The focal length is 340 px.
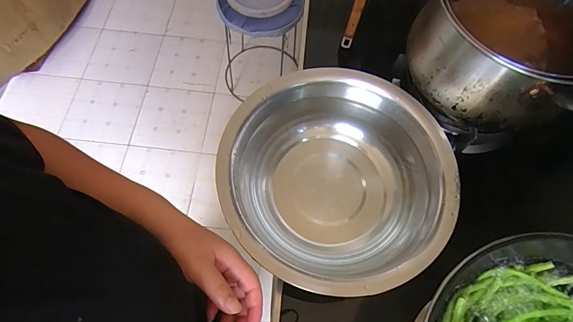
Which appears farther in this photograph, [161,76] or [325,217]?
[161,76]

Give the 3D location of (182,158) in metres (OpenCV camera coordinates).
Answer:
(-0.435, -0.010, 1.435)

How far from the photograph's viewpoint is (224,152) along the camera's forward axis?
432 millimetres

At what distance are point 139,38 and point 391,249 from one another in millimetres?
1715

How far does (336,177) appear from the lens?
1.712 ft

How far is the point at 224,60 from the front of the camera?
1.666 meters

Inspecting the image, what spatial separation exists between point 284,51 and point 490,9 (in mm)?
988

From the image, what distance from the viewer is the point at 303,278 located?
38.5 centimetres

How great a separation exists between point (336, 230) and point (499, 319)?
0.210 m

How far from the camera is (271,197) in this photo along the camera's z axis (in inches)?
19.56

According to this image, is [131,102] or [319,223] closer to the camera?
[319,223]

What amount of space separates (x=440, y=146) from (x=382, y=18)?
56.5 centimetres

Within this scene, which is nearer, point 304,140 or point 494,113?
point 494,113

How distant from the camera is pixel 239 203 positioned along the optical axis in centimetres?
42.8

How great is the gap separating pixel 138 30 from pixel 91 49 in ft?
0.803

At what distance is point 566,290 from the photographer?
37.8 centimetres

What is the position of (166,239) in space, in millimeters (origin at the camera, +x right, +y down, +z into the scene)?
(-107, 70, 307)

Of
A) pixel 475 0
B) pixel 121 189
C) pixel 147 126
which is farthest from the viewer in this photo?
pixel 147 126

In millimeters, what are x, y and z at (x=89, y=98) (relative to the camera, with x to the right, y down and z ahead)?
(-891, -285, 1552)

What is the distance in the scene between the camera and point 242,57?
5.522ft

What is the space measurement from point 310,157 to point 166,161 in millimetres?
1038

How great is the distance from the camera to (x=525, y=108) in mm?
437

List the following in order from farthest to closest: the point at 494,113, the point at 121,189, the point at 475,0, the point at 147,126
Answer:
the point at 147,126 > the point at 475,0 > the point at 494,113 > the point at 121,189
